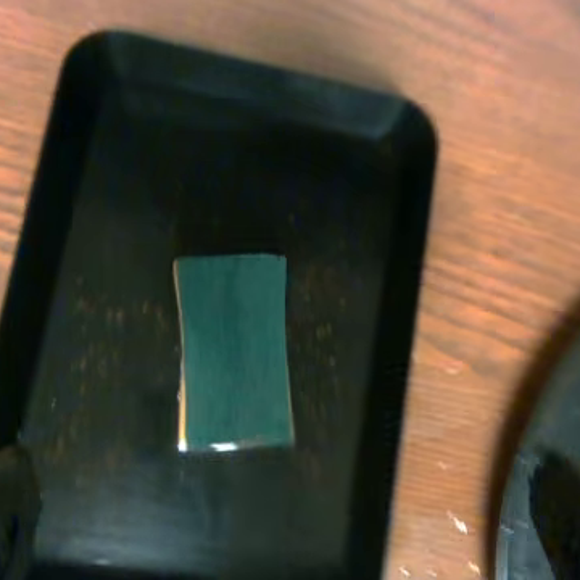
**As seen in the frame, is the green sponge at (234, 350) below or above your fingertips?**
above

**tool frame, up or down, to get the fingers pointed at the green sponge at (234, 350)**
down

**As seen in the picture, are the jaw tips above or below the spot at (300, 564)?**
above

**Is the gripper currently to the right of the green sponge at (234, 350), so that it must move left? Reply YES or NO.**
YES

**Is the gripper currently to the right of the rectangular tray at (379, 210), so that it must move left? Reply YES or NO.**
NO

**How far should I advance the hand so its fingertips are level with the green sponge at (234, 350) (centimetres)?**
13.7 cm

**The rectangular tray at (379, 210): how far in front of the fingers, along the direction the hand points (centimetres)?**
21.8 cm

